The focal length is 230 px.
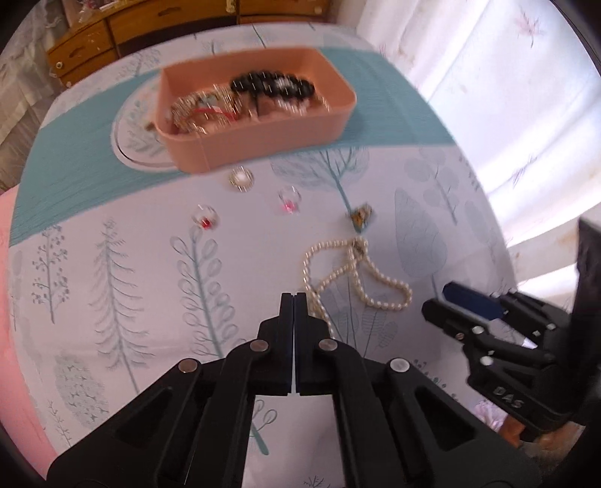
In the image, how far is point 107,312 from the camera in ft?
0.45

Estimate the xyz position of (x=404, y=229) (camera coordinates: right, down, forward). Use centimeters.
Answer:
(9.8, -0.7, 19.2)

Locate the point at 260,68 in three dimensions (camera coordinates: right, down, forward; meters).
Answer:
(-0.040, -0.196, 0.215)

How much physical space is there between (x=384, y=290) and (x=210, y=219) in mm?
148

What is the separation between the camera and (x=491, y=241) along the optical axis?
205 millimetres

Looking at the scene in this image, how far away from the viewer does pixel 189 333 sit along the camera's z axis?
145mm

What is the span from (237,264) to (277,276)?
31 mm

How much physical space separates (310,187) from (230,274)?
9.6 centimetres

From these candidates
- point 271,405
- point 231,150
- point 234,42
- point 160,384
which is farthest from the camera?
point 234,42

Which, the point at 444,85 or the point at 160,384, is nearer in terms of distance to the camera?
the point at 160,384

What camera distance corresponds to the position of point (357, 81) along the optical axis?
10.05 inches

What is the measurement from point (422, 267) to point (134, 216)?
0.26 meters

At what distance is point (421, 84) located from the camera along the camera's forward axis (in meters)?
0.37

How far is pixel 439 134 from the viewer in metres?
0.24

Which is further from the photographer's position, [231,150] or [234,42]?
[234,42]

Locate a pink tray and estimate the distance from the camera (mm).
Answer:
(262, 144), 178 mm

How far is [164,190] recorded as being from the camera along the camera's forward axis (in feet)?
0.58

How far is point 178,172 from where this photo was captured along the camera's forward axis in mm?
182
